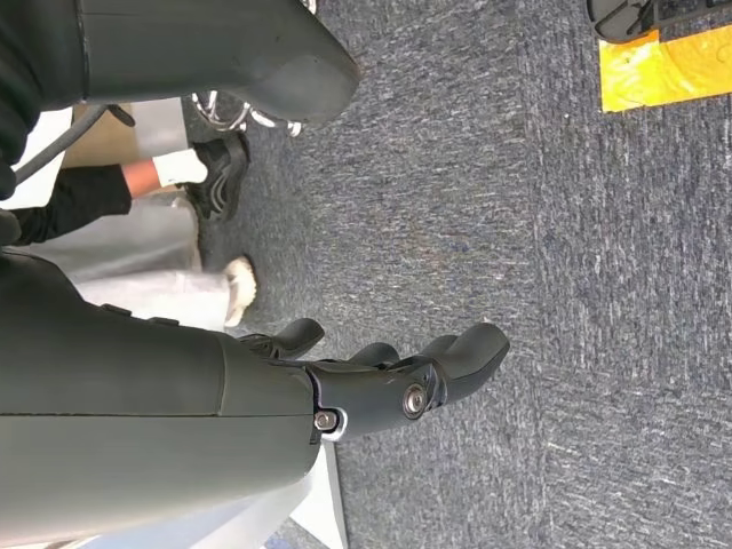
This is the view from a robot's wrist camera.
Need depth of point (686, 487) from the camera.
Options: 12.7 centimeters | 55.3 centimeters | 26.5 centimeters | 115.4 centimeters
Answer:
55.3 centimeters
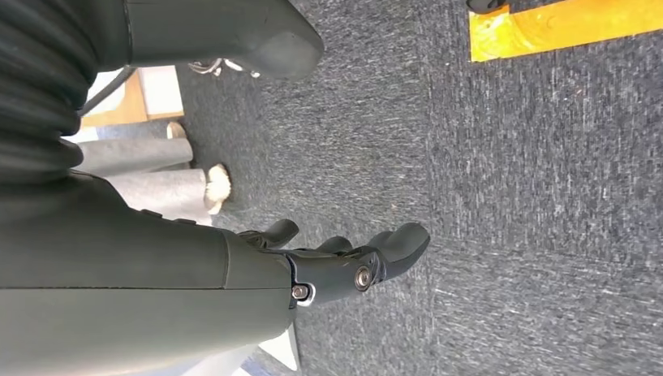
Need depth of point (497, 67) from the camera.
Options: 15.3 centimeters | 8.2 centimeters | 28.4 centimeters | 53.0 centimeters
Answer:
53.0 centimeters
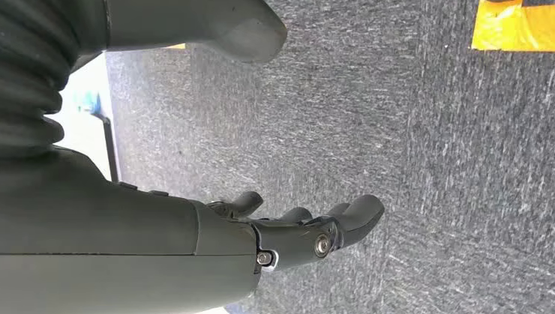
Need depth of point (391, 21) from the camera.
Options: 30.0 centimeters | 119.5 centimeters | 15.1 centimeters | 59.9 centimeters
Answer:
59.9 centimeters
